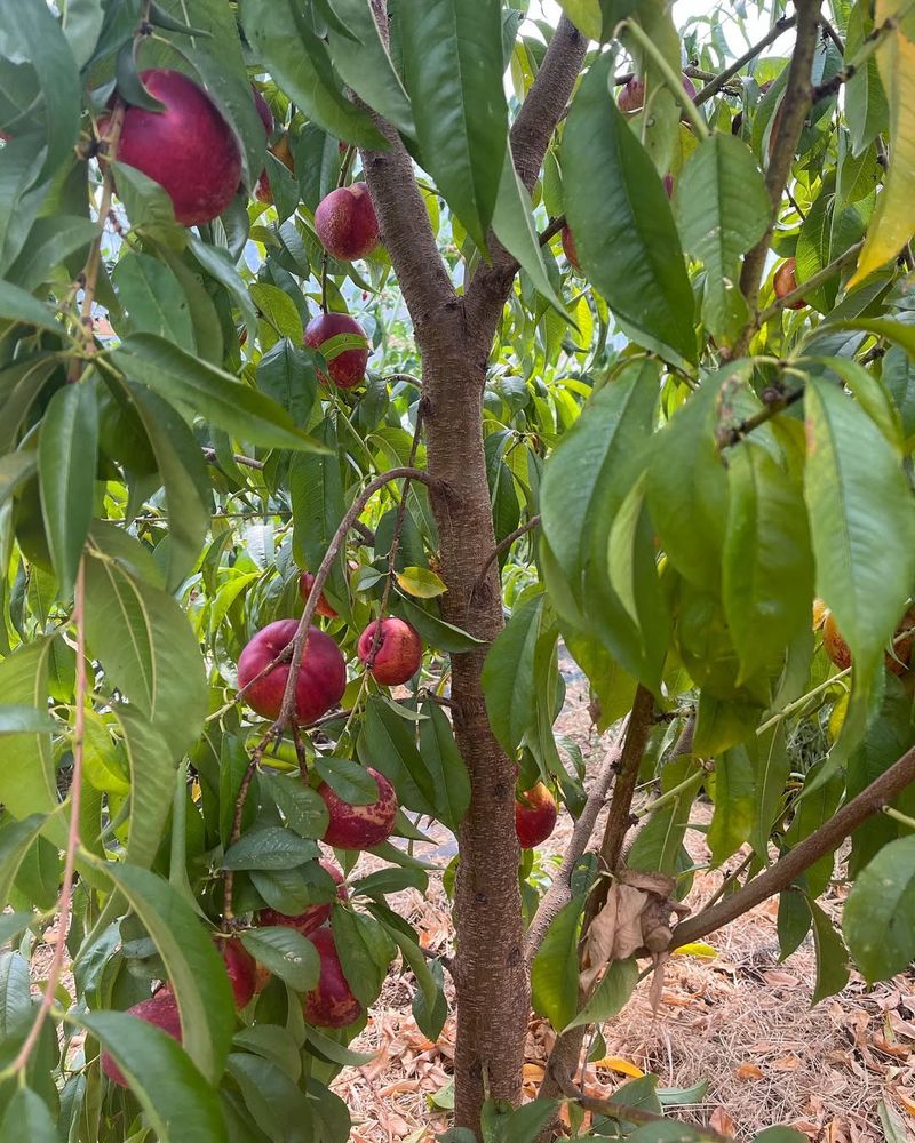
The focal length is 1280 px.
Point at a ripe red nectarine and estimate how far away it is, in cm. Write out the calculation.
Position in the image: (182, 146)
Endpoints: (143, 72), (219, 215)
Size in pixels = sqrt((219 - 143)**2 + (215 - 72)**2) = 162 px
Physical size ~ 7.2 cm
Depth = focal length * physical size / size in pixels = 1280 * 7.2 / 162 = 56.9 cm
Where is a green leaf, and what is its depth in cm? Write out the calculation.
Position in the image: (626, 223)
Endpoints: (585, 77), (674, 360)
Size in pixels = sqrt((674 - 585)**2 + (360 - 77)**2) = 297 px
Physical size ~ 12.0 cm
Depth = focal length * physical size / size in pixels = 1280 * 12.0 / 297 = 51.7 cm
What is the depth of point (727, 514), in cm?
44.0
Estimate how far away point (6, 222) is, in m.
0.499
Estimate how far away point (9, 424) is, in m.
0.530
